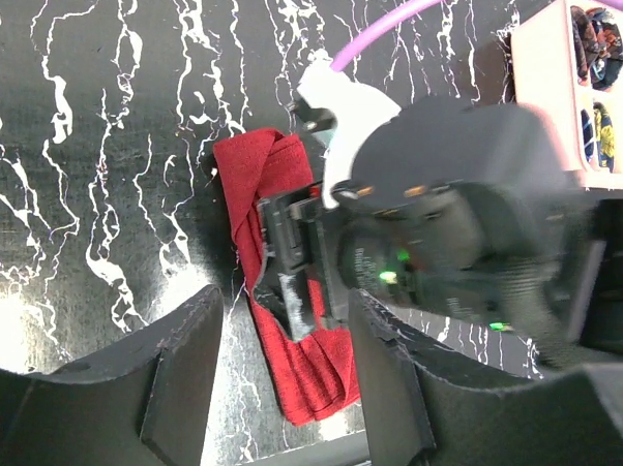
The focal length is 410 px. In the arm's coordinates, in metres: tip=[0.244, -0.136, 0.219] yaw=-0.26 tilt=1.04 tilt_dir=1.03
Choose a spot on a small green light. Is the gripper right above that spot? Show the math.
Small green light: at (387, 276)
Spot straight below the gripper: (180, 291)
Gap right in the image ~ 0.079 m
Gap up in the image ~ 0.011 m
Image right, in the arm's axes = (cos(yaw), sin(yaw)) = (cos(-0.26), sin(-0.26)) = (0.966, -0.257)
Image up, in the arm's axes = (-sin(yaw), cos(yaw)) = (0.257, 0.966)
Move = gap right * image right + gap up * image up = 0.079 * (0.966, -0.257) + 0.011 * (0.257, 0.966) = (0.079, -0.010) m
Goal = tip + move = (0.244, -0.136) + (0.079, -0.010) = (0.323, -0.146) m
Length of the move = sqrt(0.079**2 + (-0.010)**2) = 0.080 m
Lined up (within 0.02 m)? 0.080 >= 0.02, so no
